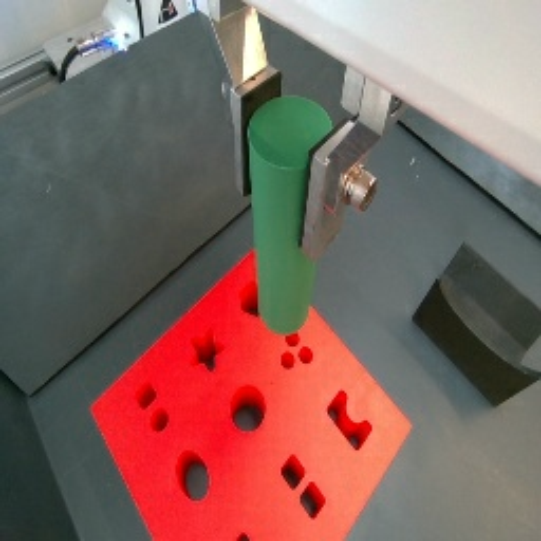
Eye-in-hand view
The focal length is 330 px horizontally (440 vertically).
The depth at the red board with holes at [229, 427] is 32.5 cm.
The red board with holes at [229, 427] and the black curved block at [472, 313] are 33.7 cm apart.
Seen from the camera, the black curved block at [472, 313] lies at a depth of 43.5 cm.
